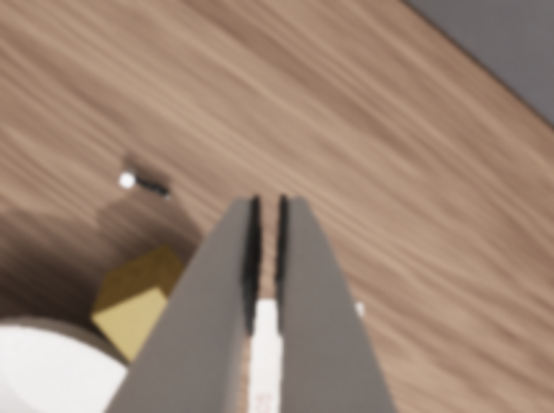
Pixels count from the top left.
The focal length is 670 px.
> Using depth, how far is the bolt at column 141, row 182 from the bowl at column 24, row 396 (centimetres)? Answer in JSON.
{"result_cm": 16.4}
> Using depth, how far is the surface at column 134, row 251 from the block at column 136, row 297 (centimetres)? Answer in JSON.
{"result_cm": 3.7}
> Using depth, how far is the surface at column 501, row 238 from the surface at column 371, row 52 (centimetres)? Answer in JSON.
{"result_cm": 11.8}
